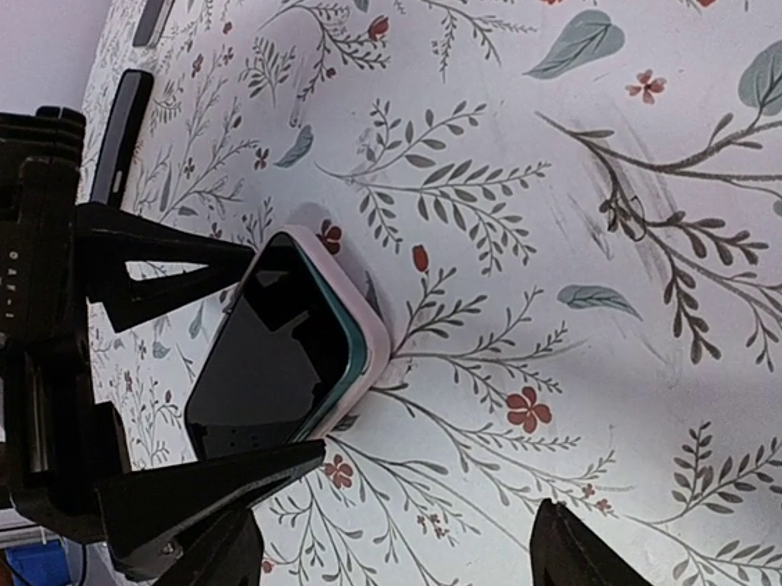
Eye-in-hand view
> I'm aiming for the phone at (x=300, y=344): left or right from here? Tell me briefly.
Left, judging by the image.
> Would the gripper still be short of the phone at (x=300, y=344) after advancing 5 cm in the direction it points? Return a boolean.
true
